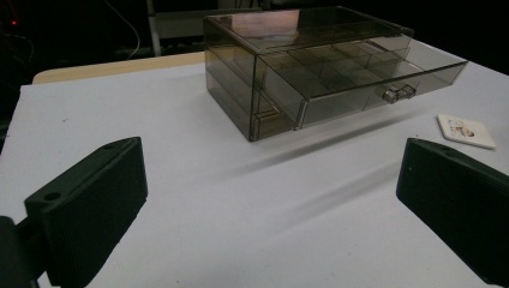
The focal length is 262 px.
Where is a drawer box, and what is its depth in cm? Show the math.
Position in the image: (324, 66)
Edges: (205, 79), (467, 63)
Size in pixels = sqrt((467 - 205)^2 + (79 - 63)^2) = 262 px
Actual size ≈ 31.1 cm
Distance = focal length * actual size / size in pixels = 262 * 31.1 / 262 = 31.1 cm
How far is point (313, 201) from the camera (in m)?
0.247
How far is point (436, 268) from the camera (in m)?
0.205
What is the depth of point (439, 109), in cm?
39.5
